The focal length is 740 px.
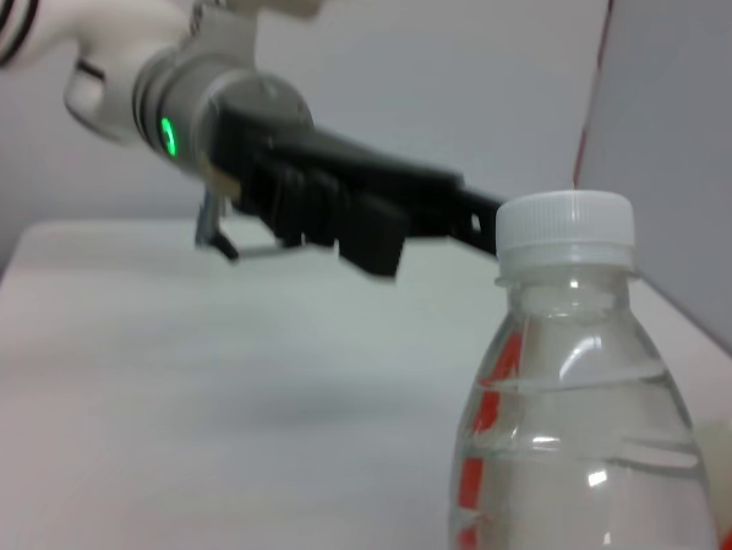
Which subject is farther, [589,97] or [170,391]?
[589,97]

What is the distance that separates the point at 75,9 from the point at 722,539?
453 millimetres

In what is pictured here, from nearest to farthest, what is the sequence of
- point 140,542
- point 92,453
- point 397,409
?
1. point 140,542
2. point 92,453
3. point 397,409

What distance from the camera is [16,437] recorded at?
0.48m

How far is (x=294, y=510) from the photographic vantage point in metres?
0.44

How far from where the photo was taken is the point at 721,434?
1.448ft

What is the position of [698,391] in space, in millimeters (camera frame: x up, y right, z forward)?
(-91, 261, 582)

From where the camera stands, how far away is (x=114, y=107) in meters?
0.39

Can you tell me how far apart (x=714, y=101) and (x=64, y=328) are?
0.57 m

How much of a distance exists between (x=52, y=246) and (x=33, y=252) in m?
0.02

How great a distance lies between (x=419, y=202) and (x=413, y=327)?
1.048 feet

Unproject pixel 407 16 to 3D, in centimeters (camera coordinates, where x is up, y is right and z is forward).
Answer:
(25.9, 4.1, 74.5)

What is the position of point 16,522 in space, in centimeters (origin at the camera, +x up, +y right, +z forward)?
(-13.5, -19.1, 41.5)

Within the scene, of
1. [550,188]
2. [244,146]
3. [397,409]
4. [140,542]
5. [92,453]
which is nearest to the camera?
[244,146]

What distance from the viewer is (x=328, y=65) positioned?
2.472 ft

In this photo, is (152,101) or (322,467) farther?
(322,467)

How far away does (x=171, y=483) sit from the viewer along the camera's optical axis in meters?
0.45

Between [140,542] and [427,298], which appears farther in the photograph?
[427,298]

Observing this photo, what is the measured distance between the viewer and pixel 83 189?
2.494 ft

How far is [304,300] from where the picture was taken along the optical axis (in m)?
0.67

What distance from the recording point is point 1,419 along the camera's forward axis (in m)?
0.49

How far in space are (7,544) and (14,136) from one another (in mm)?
448

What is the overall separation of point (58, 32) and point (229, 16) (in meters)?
0.09
